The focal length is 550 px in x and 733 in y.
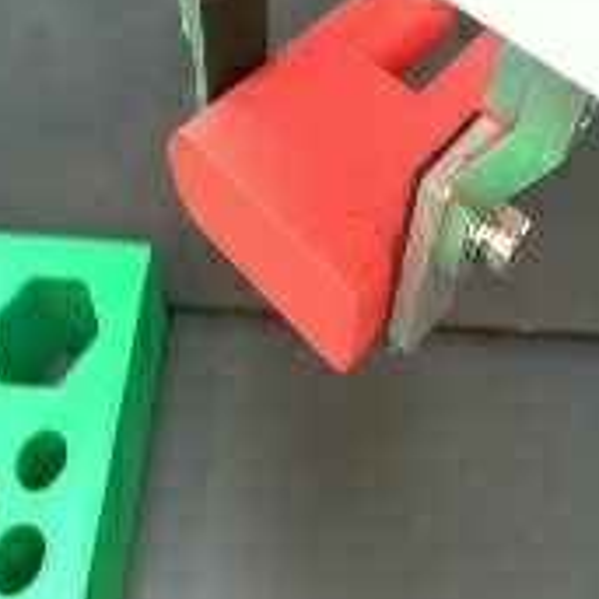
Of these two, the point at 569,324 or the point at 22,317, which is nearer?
the point at 22,317

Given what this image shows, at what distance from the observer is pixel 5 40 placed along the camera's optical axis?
0.969 feet

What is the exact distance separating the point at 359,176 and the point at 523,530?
19.3 cm

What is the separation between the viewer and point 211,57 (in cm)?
15.9

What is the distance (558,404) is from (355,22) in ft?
0.684

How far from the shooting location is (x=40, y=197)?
0.309 metres

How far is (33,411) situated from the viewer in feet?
0.772

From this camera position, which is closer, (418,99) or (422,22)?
(418,99)

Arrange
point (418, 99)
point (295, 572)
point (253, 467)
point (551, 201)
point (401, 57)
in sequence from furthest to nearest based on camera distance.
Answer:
point (551, 201), point (253, 467), point (295, 572), point (401, 57), point (418, 99)

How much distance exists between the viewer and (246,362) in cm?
31.0

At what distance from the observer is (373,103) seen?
0.157 metres

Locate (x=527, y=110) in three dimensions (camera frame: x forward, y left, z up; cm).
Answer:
(10.0, -4.1, 2.5)

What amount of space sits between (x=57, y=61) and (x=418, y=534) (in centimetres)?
26.7

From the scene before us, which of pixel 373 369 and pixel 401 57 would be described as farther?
pixel 373 369

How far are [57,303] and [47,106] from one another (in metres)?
0.085

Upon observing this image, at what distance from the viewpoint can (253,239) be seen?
145 millimetres

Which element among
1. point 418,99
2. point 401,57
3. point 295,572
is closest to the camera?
point 418,99

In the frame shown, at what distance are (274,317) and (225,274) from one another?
0.113 ft

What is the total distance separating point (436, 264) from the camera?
0.124 meters

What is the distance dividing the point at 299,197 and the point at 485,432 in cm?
19.9

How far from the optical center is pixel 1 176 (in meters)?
0.307

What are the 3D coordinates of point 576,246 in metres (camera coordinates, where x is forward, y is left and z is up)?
(0.309, -0.154, 0.022)

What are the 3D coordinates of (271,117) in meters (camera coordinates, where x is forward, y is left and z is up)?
(0.152, 0.008, 0.038)
